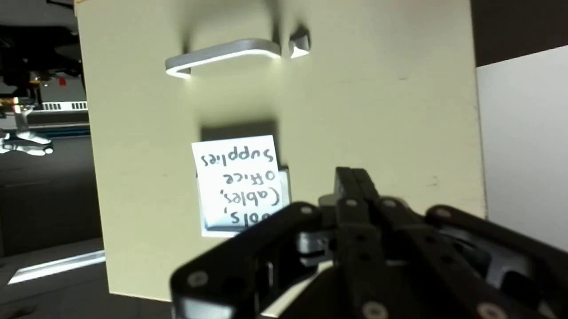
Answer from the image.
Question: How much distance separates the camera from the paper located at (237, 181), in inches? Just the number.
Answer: 14.7

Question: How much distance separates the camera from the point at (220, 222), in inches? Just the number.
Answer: 15.5

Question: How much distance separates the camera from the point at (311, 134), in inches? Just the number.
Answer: 12.9

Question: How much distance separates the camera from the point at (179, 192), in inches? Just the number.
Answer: 16.5

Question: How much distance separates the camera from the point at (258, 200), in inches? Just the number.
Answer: 14.4

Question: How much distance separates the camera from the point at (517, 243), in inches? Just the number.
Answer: 4.1

